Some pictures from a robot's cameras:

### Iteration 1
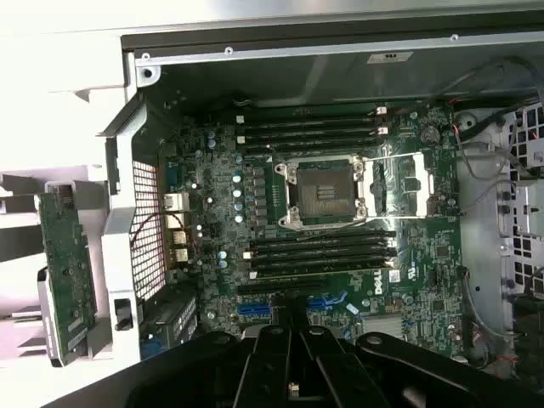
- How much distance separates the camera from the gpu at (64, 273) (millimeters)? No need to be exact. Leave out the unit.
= 302
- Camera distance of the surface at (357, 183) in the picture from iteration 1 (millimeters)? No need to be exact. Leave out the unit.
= 349

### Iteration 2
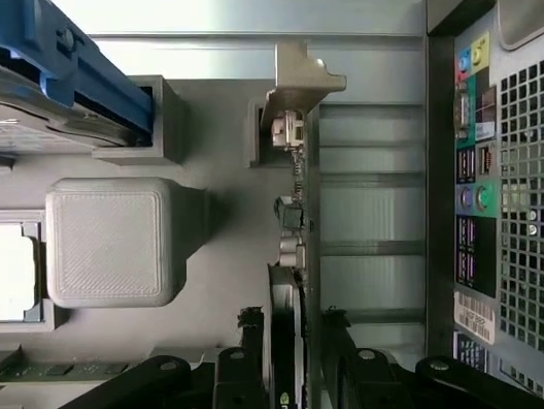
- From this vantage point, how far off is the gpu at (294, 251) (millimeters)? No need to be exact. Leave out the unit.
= 157
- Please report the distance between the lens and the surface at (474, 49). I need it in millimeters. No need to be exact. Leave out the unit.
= 198

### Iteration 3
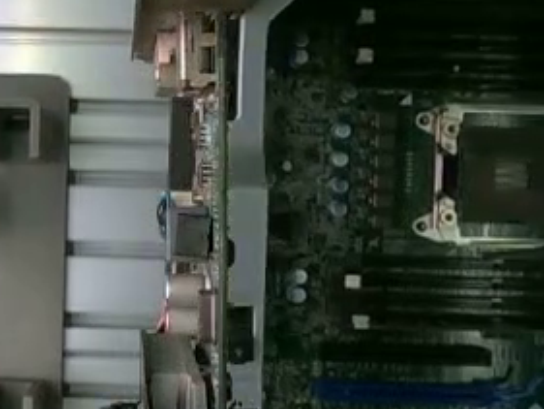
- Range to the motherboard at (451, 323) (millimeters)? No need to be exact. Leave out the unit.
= 423

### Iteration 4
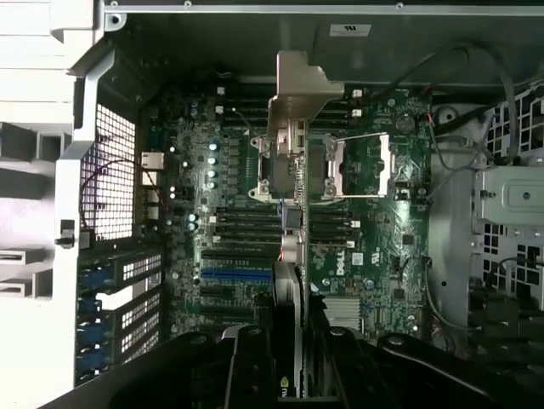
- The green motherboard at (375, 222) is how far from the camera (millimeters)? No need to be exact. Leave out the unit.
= 358
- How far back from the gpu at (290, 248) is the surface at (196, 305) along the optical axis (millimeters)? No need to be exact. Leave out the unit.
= 213
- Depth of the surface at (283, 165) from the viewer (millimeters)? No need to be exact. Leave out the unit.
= 362
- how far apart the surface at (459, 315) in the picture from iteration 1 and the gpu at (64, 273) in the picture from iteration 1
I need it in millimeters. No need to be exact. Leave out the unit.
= 400

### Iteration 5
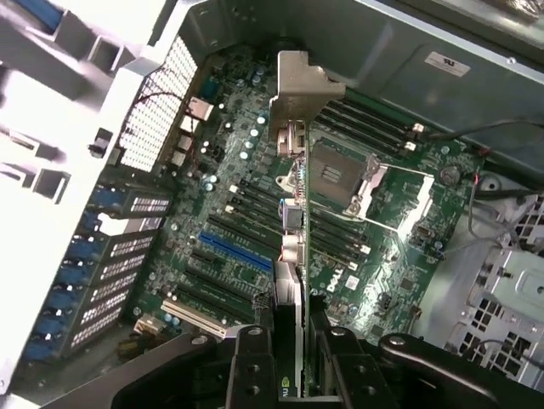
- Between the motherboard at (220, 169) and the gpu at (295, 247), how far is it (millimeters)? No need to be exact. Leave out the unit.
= 226

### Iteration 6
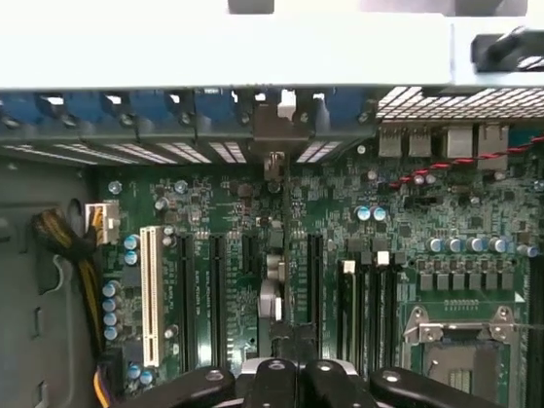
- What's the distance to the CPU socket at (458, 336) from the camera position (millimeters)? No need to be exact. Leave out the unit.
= 243
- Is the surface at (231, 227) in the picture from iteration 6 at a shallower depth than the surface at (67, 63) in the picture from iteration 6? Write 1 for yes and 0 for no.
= 0
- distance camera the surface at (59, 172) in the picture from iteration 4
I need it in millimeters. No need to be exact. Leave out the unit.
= 221
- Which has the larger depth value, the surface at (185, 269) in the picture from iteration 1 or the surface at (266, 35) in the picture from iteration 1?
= surface at (185, 269) in the picture from iteration 1
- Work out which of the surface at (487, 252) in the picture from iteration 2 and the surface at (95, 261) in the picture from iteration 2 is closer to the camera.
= surface at (95, 261) in the picture from iteration 2
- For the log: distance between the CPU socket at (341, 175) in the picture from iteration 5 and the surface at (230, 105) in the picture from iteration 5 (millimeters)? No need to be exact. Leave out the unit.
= 141
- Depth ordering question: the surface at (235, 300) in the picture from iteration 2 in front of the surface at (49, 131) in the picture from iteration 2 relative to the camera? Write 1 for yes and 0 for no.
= 0
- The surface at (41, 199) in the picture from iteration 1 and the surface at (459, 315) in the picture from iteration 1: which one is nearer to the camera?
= surface at (41, 199) in the picture from iteration 1
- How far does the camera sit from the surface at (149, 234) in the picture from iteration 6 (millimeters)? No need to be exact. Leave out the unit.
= 231
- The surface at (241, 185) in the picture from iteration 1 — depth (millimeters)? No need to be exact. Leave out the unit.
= 349
